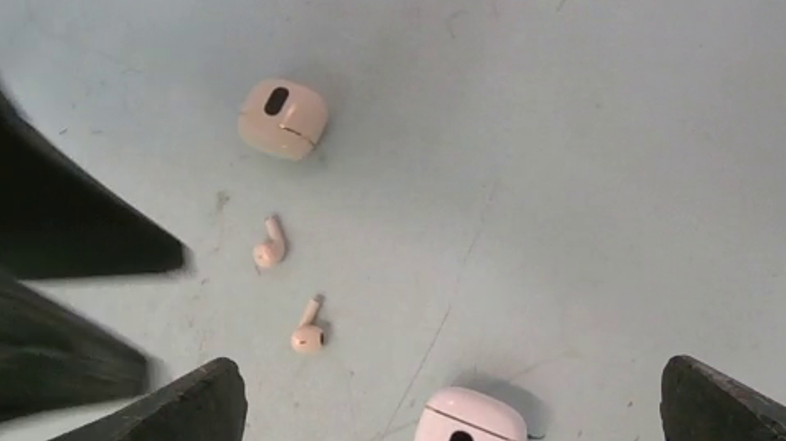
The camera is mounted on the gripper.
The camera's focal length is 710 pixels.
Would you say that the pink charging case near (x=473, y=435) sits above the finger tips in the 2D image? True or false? false
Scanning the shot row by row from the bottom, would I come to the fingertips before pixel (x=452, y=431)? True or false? false
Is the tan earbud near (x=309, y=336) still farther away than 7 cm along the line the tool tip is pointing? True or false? true
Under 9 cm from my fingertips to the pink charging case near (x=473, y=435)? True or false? false
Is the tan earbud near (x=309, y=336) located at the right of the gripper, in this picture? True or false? false
